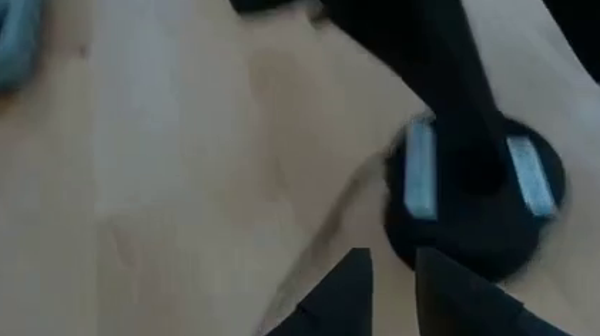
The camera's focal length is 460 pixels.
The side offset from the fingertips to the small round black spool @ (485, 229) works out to four centimetres right.
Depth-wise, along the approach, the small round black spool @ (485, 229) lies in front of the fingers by five centimetres.
